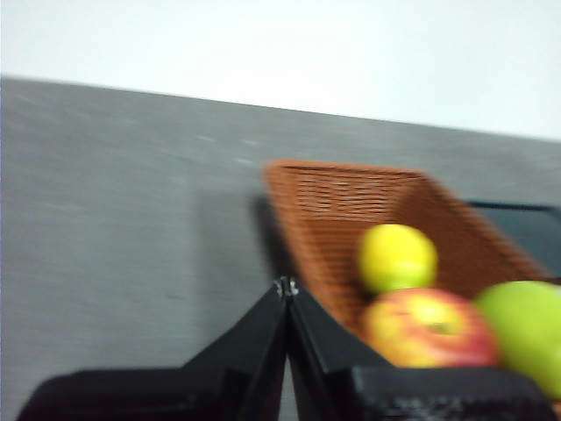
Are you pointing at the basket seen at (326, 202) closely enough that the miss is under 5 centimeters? no
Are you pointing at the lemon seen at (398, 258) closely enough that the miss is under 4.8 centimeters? no
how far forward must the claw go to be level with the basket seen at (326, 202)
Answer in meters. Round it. 0.29
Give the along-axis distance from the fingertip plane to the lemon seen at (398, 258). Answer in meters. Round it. 0.16
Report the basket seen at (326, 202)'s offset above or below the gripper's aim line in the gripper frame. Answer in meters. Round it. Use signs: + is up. -0.07
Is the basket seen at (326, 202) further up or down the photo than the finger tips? up
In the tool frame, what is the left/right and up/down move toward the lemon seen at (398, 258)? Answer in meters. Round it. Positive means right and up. 0.08, -0.06
